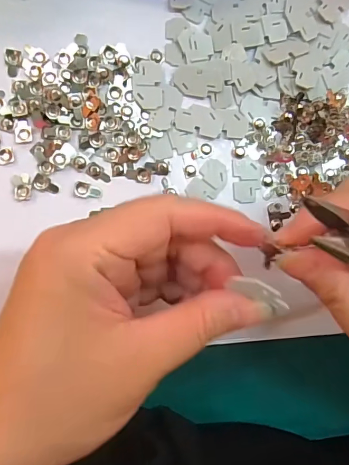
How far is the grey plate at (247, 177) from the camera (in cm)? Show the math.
Endpoints: (246, 157), (248, 203)
Real size ≈ 2.6 cm
Apparent size = √((248 - 246)² + (203 - 157)²) = 46 px
Focal length ≈ 420 px
Distance from the camera = focal length · real size / apparent size = 420 · 2.6 / 46 = 23.7 cm
